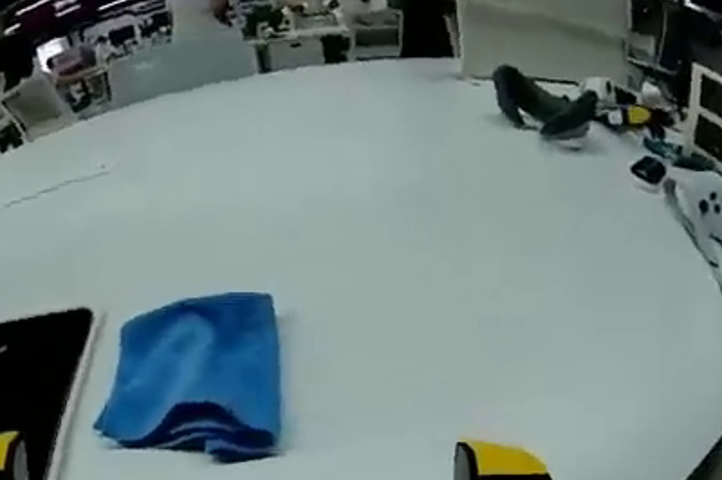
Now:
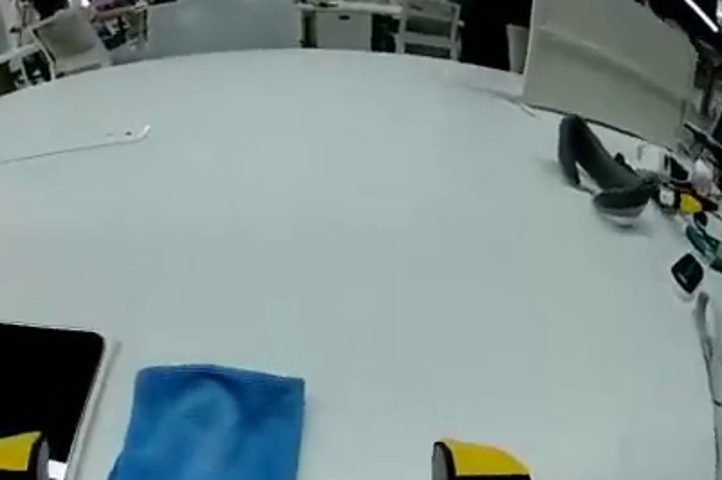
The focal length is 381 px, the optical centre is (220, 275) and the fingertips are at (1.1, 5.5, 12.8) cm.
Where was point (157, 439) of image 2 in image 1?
[143, 374]
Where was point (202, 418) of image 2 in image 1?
[182, 345]
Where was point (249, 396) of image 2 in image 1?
[224, 316]
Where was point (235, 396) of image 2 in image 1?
[211, 320]
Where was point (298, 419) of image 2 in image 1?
[273, 326]
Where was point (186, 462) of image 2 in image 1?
[171, 383]
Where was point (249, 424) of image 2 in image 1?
[227, 341]
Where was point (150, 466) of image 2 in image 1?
[137, 397]
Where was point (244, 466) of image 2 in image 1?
[225, 371]
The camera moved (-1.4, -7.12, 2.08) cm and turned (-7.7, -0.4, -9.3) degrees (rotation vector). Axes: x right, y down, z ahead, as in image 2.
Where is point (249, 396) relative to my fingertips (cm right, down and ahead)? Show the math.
Same point in image 1: (224, 316)
Lens distortion: small
With the camera's turn undone = (224, 316) rotated by (7.7, 0.4, 9.3) degrees = (224, 265)
Shift in y = 265 − 396 = -131 px
Pixels from centre = 265 − 275 = -10 px
Depth = (focal length × move down − pixels from centre × move ahead) / shift = (381 × (-7.12) − (-10) × 2.08) / (-131) = (-2712.72 − (-20.8)) / (-131) = -2691.92 / (-131) = 20.5 cm
Right of the camera ≈ 1.6 cm
Down from the camera ≈ 6.8 cm
From the fingertips = (right, down, depth) − fingertips = (1.6, 6.8, 20.5) − (1.1, 5.5, 12.8) = (0.5, 1.3, 7.7) cm
Would the fingertips close on that exact spot? no
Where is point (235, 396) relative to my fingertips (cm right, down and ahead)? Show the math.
Same point in image 1: (211, 320)
Lens distortion: small
With the camera's turn undone = (211, 320) rotated by (7.7, 0.4, 9.3) degrees = (211, 267)
Shift in y = 267 − 396 = -129 px
Pixels from centre = 267 − 275 = -8 px
Depth = (focal length × move down − pixels from centre × move ahead) / shift = (381 × (-7.12) − (-8) × 2.08) / (-129) = (-2712.72 − (-16.64)) / (-129) = -2696.08 / (-129) = 20.9 cm
Right of the camera ≈ 0.9 cm
Down from the camera ≈ 6.9 cm
From the fingertips = (right, down, depth) − fingertips = (0.9, 6.9, 20.9) − (1.1, 5.5, 12.8) = (-0.2, 1.4, 8.1) cm
Would the fingertips close on that exact spot? no
